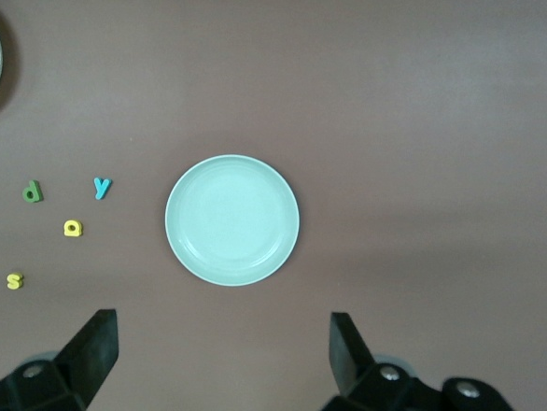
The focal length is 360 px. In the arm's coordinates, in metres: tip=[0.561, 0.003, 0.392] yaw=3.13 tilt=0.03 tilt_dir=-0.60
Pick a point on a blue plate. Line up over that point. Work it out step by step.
Blue plate: at (232, 219)
Spot straight below the gripper: (247, 201)
Offset right in the picture ~ -0.023 m
Offset up in the picture ~ -0.028 m
Picture right, in the arm's axes = (cos(yaw), sin(yaw)) = (cos(3.13), sin(3.13)) = (-1.000, 0.012)
Picture up, in the arm's axes = (-sin(yaw), cos(yaw)) = (-0.012, -1.000)
Move = offset right * picture right + offset up * picture up = -0.023 * (-1.000, 0.012) + (-0.028) * (-0.012, -1.000) = (0.023, 0.028) m
Goal = tip + move = (0.561, 0.003) + (0.023, 0.028) = (0.584, 0.031) m
Length of the move = sqrt(0.023**2 + 0.028**2) = 0.036 m
Lined up to begin with (within 0.02 m)? 0.036 >= 0.02, so no
